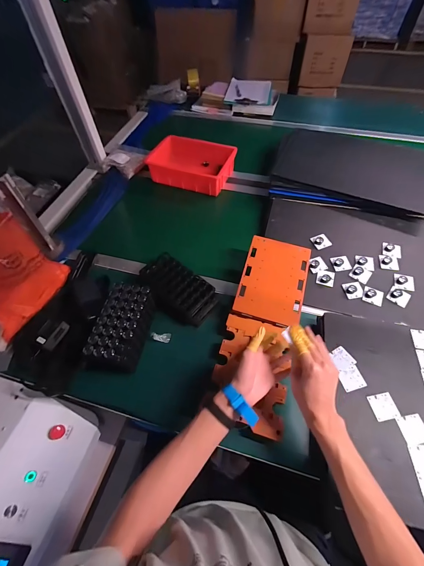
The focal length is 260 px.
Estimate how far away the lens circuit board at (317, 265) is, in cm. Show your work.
Edge pixels: (309, 270), (327, 265)
Actual size ≈ 5.4 cm
Size in the image = √((327 − 309)² + (270 − 265)²) = 19 px
Distance = focal length × actual size / size in the image = 260 × 5.4 / 19 = 73.9 cm
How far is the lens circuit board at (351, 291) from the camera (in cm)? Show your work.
Edge pixels: (343, 290), (363, 290)
Actual size ≈ 5.4 cm
Size in the image = 363 − 343 = 20 px
Distance = focal length × actual size / size in the image = 260 × 5.4 / 20 = 70.2 cm
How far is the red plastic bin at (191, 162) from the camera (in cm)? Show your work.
Edge pixels: (147, 156), (232, 173)
Actual size ≈ 33.8 cm
Size in the image = √((232 − 147)² + (173 − 156)²) = 87 px
Distance = focal length × actual size / size in the image = 260 × 33.8 / 87 = 101.0 cm
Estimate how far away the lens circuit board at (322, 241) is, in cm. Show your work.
Edge pixels: (309, 239), (332, 244)
Actual size ≈ 7.0 cm
Size in the image = √((332 − 309)² + (244 − 239)²) = 24 px
Distance = focal length × actual size / size in the image = 260 × 7.0 / 24 = 75.8 cm
